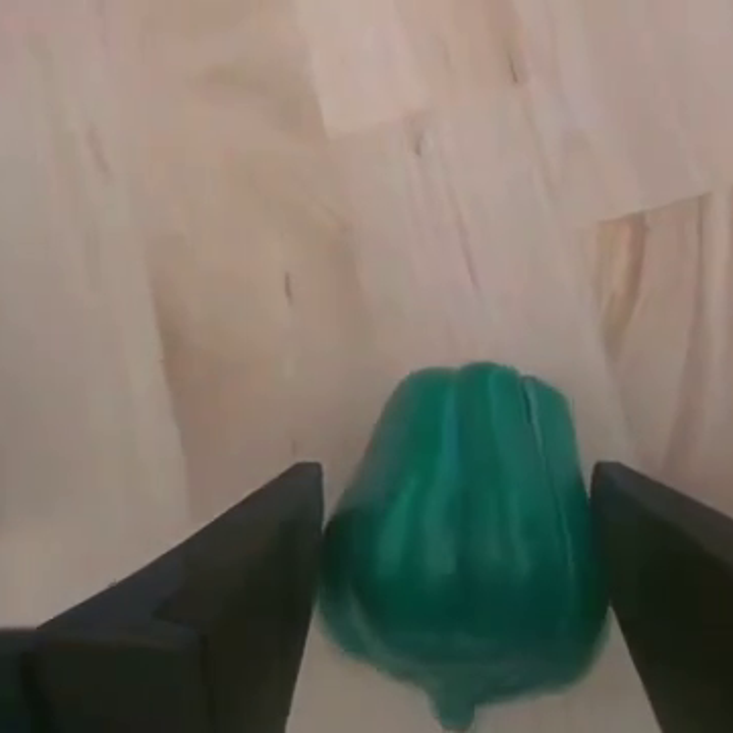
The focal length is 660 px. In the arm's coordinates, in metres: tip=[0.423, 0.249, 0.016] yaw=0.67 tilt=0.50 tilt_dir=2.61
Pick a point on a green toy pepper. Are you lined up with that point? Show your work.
Green toy pepper: pixel (459, 540)
Spot straight below the gripper: (465, 482)
Error right in the picture ≈ 0.000 m
Error up in the picture ≈ -0.008 m
Picture right, in the arm's axes = (cos(yaw), sin(yaw)) = (cos(0.67), sin(0.67)) = (0.784, 0.621)
Picture up, in the arm's axes = (-sin(yaw), cos(yaw)) = (-0.621, 0.784)
Move = error right · picture right + error up · picture up = 0.000 · (0.784, 0.621) + (-0.008) · (-0.621, 0.784) = (0.005, -0.006) m
Target = tip + move = (0.423, 0.249) + (0.005, -0.006) = (0.428, 0.243) m
Length of the move = √(0.005² + (-0.006)²) = 0.008 m
Lined up (within 0.02 m)? 0.008 < 0.02, so yes
